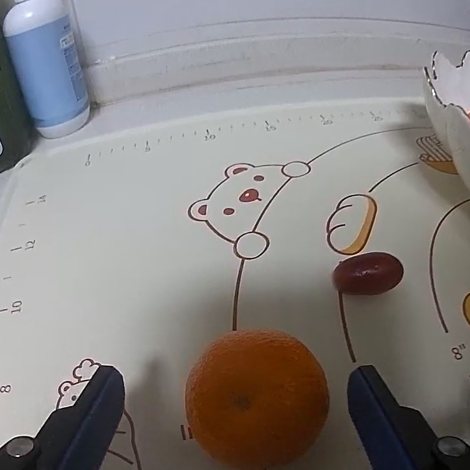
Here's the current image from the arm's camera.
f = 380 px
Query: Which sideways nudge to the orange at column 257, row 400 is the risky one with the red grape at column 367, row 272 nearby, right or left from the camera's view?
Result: right
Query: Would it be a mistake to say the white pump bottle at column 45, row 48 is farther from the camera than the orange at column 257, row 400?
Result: no
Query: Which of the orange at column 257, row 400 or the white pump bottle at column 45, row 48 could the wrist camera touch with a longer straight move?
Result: the white pump bottle
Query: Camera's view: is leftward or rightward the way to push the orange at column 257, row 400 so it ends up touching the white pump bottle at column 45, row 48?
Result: leftward
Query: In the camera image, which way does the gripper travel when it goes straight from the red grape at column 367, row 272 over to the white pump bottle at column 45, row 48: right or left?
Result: left
